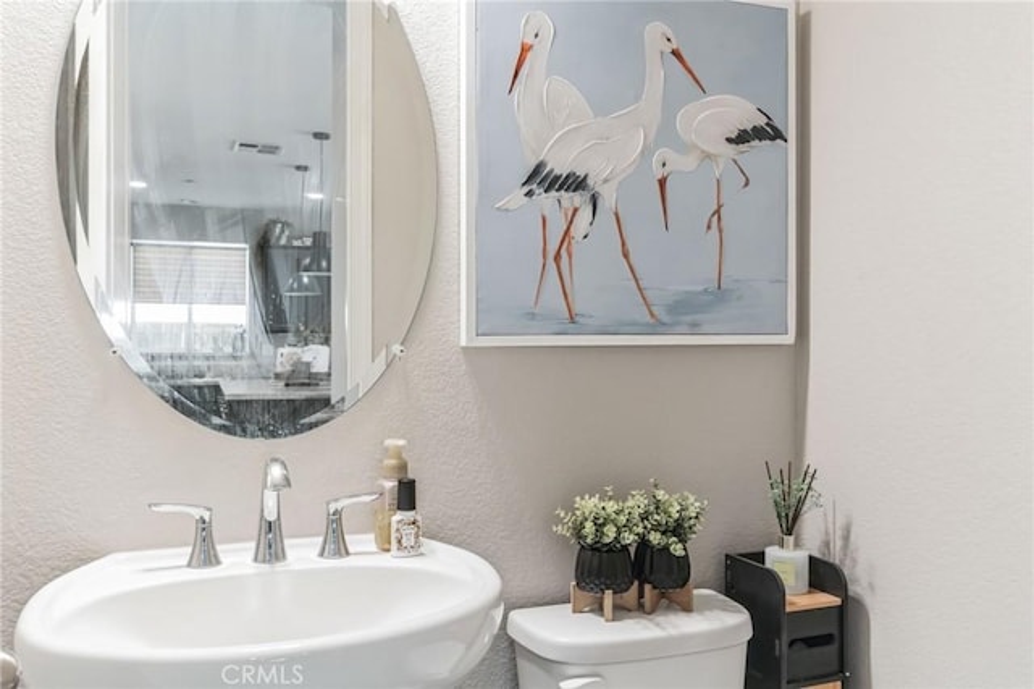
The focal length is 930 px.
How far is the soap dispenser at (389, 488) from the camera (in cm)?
149.2
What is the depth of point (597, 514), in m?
1.521
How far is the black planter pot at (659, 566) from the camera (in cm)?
154.4
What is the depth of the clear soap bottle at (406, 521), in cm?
144.4
